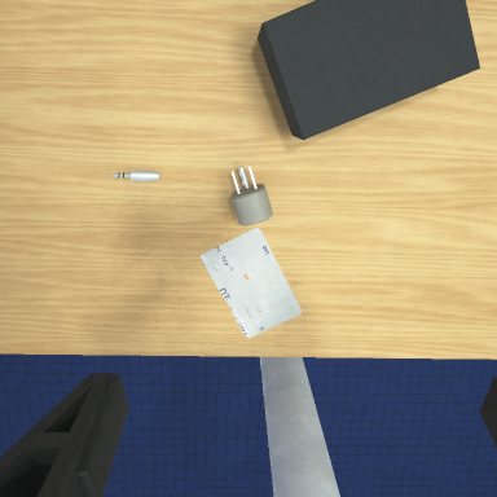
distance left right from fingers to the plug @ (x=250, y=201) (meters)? Left: 0.018 m.
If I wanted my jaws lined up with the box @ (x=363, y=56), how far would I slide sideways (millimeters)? Right: 51 mm.
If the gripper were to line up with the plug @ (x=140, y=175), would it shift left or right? Left.
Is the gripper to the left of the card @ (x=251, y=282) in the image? No.
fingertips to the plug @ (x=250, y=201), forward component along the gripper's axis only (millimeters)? 214 mm.
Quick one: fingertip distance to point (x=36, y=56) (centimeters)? 31.6 cm.
